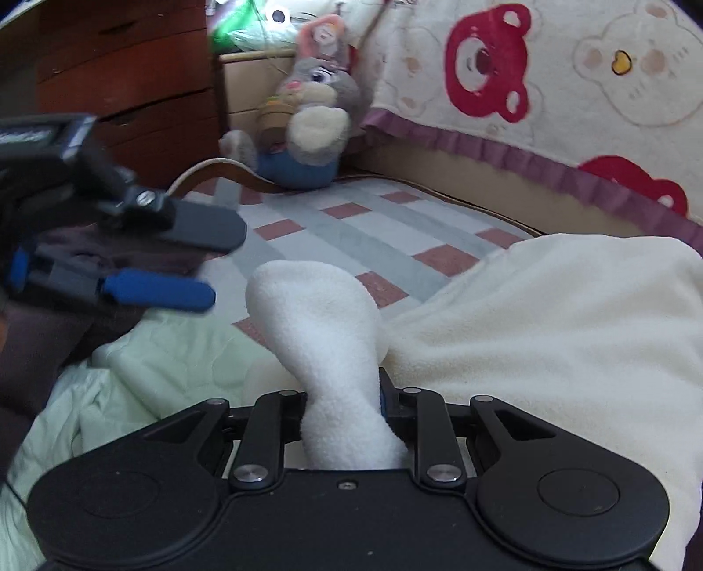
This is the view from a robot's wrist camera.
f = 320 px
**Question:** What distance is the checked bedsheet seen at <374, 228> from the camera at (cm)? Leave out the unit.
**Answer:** 50.9

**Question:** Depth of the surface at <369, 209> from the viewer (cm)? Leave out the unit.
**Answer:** 58.3

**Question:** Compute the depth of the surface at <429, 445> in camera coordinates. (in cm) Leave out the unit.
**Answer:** 6.5

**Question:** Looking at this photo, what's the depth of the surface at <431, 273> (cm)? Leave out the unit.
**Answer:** 38.9

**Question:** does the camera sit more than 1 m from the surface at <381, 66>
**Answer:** nope

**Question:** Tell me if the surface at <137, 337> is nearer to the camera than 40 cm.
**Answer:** yep

